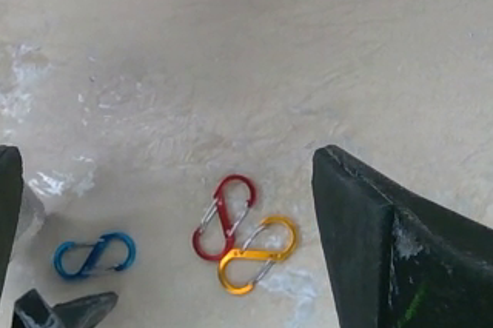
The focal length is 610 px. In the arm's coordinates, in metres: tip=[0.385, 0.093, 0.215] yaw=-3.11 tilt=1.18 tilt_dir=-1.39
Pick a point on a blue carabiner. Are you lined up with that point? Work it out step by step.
Blue carabiner: at (110, 237)
Where the gripper would land, going straight down: (291, 211)
Error right in the image ~ -0.107 m
Error up in the image ~ -0.012 m
Image right, in the arm's axes = (cos(yaw), sin(yaw)) = (cos(-3.11), sin(-3.11)) = (-1.000, -0.032)
Image up, in the arm's axes = (-sin(yaw), cos(yaw)) = (0.032, -1.000)
Move = error right * image right + error up * image up = -0.107 * (-1.000, -0.032) + (-0.012) * (0.032, -1.000) = (0.107, 0.015) m
Goal = tip + move = (0.385, 0.093) + (0.107, 0.015) = (0.492, 0.108) m
Distance to move = sqrt(0.107**2 + 0.015**2) = 0.108 m
Lined up (within 0.02 m)? 0.108 >= 0.02, so no
